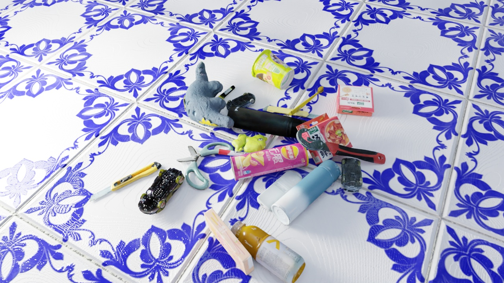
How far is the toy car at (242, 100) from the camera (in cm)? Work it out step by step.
Edges: (227, 108), (254, 95)
Real span across the line of sight ≈ 10.2 cm
Apparent span = sqrt((254 - 227)^2 + (108 - 95)^2) = 30 px
Focal length ≈ 360 px
Distance from the camera = focal length * real span / apparent span = 360 * 10.2 / 30 = 122.4 cm
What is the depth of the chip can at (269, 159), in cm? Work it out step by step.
Edges: (232, 169), (309, 153)
Real span across the line of sight ≈ 22.0 cm
Apparent span = sqrt((309 - 232)^2 + (169 - 153)^2) = 79 px
Distance from the camera = focal length * real span / apparent span = 360 * 22.0 / 79 = 100.3 cm
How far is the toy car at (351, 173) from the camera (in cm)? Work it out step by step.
Edges: (351, 157), (352, 192)
Real span across the line of sight ≈ 9.5 cm
Apparent span = sqrt((352 - 351)^2 + (192 - 157)^2) = 35 px
Distance from the camera = focal length * real span / apparent span = 360 * 9.5 / 35 = 97.7 cm
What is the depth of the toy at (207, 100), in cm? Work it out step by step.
Edges: (201, 61), (221, 127)
Real span across the line of sight ≈ 22.2 cm
Apparent span = sqrt((221 - 201)^2 + (127 - 61)^2) = 69 px
Distance from the camera = focal length * real span / apparent span = 360 * 22.2 / 69 = 115.8 cm
